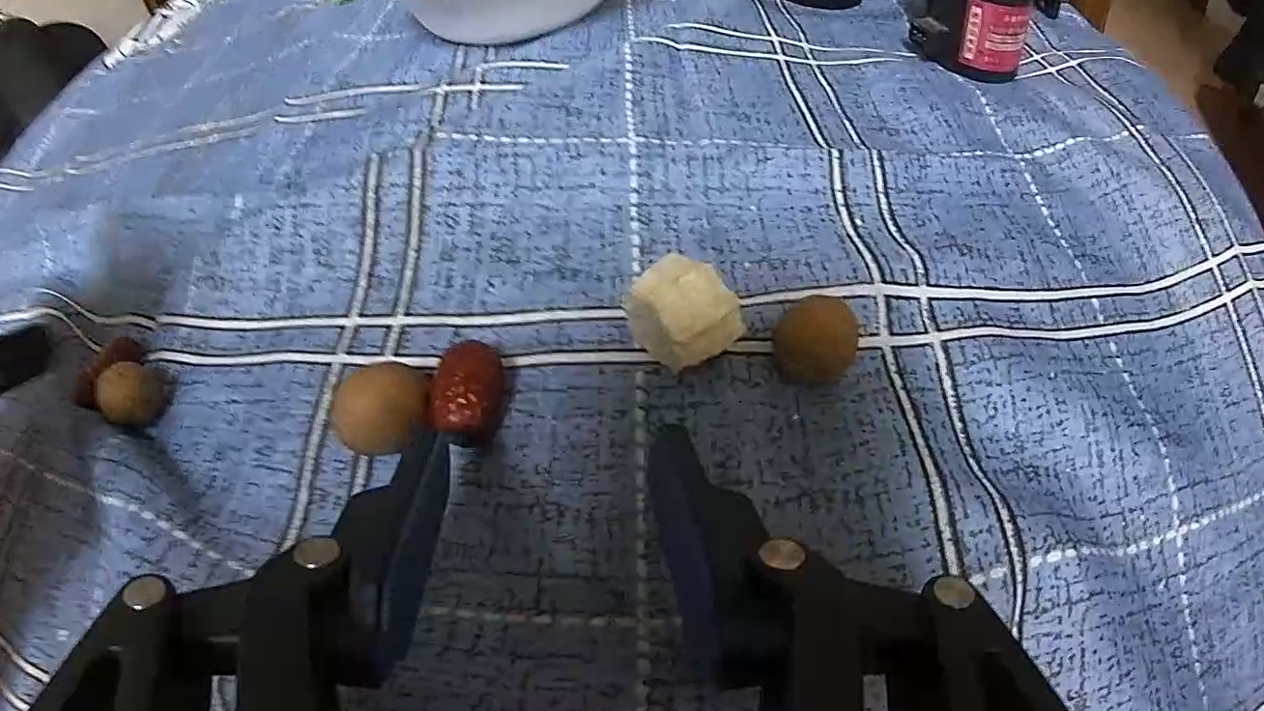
Would the claim 'the red date sits to the left of the pale cube at column 683, row 310 from the camera's view' be a mistake?
No
Suppose a pointer is wrongly resting on the pale cube at column 683, row 310 instead of the brown fruit at column 379, row 407. To fix it, should it slide left or right in the picture?
Left
If the picture stays fixed, which way must the frame move to put the brown fruit at column 379, row 407 in the centre, left or right?
Left
